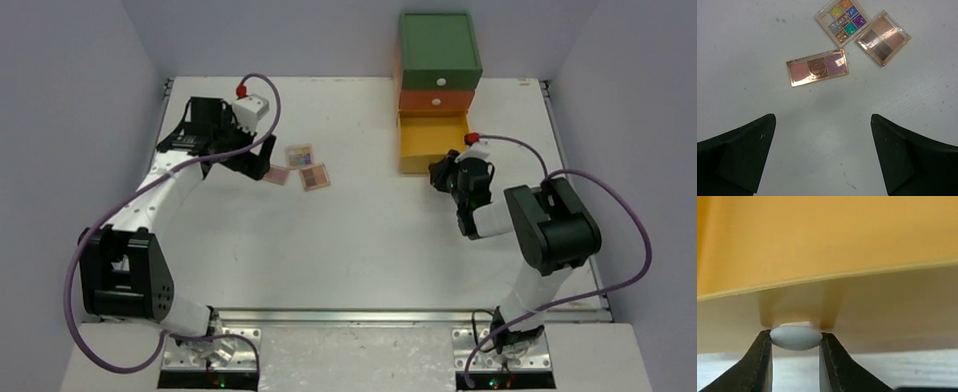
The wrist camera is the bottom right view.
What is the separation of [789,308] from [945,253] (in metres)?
0.097

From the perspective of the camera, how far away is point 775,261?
0.690 ft

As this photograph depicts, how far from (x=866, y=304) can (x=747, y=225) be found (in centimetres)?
13.3

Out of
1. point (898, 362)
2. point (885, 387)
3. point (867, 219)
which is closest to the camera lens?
point (885, 387)

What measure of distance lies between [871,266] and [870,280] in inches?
3.38

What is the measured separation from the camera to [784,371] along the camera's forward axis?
19.6 cm

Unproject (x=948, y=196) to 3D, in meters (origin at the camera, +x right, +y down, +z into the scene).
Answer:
(0.065, -0.053, 0.191)

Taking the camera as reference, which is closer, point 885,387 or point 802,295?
point 885,387

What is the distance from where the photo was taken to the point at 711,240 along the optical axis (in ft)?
0.757

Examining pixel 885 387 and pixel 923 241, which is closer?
pixel 885 387

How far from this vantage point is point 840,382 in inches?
3.61

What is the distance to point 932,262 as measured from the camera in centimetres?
10.0

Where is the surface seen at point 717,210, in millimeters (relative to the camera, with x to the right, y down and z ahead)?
(-79, -60, 239)

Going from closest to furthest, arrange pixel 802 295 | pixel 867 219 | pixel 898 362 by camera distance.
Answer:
pixel 802 295 → pixel 898 362 → pixel 867 219

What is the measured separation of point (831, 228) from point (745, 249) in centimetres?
5.9

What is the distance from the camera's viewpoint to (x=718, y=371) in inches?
8.23

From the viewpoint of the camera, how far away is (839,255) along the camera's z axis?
0.199 m

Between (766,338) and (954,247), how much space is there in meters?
0.109

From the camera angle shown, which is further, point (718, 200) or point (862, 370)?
point (718, 200)

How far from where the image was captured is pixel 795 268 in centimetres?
20.4

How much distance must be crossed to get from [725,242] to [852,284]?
146 mm

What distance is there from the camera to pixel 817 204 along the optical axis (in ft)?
0.702

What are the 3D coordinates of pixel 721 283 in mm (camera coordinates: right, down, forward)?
(-70, -7, 220)
